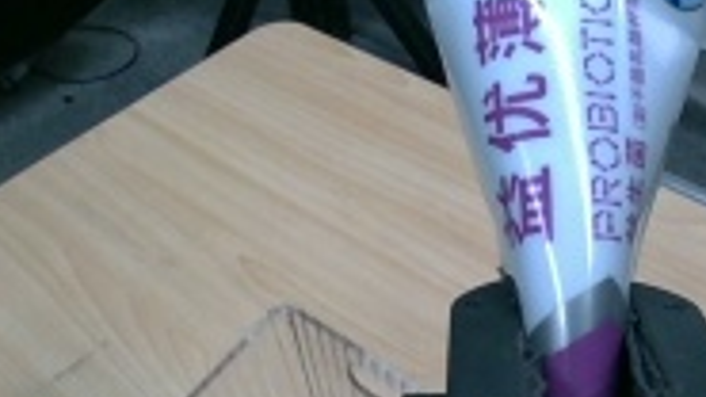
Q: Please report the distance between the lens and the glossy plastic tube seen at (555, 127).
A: 0.088 metres
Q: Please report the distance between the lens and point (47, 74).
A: 1.788 metres
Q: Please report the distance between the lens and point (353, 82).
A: 0.571 metres
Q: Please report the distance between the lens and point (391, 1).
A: 1.508 metres
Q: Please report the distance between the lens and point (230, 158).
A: 0.527 metres
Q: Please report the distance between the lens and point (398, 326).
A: 0.413 metres
